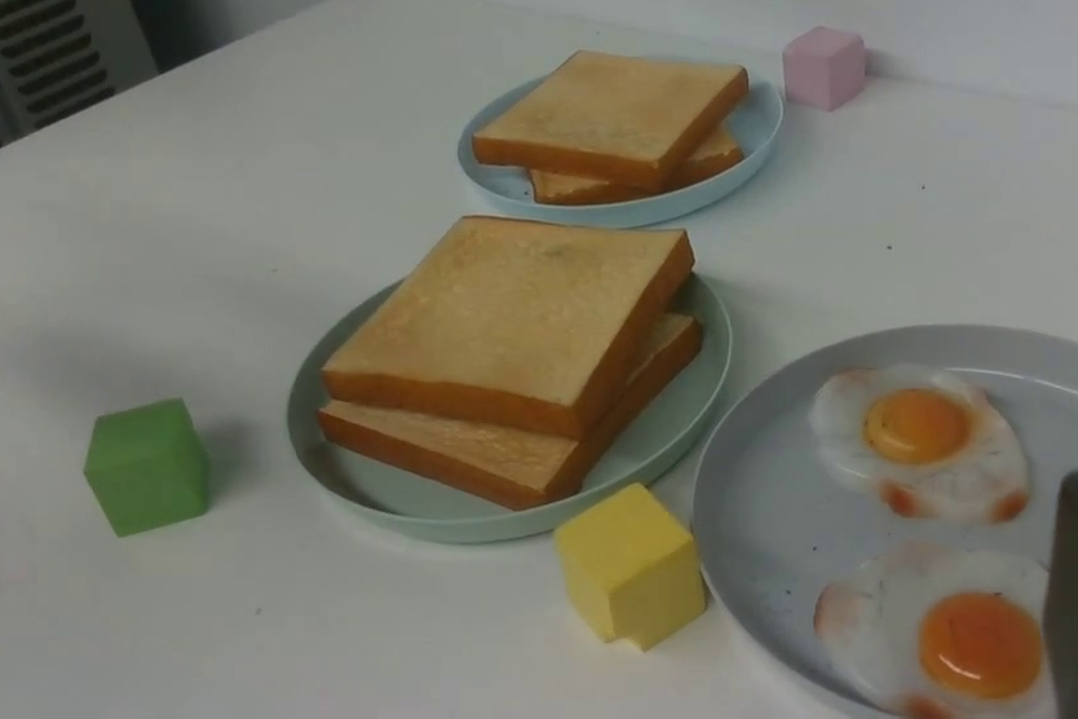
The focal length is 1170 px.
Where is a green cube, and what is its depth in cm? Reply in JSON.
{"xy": [146, 463], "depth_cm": 44.8}
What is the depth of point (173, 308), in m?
0.603
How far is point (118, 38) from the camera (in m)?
1.102
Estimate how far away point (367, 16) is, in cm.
92.8
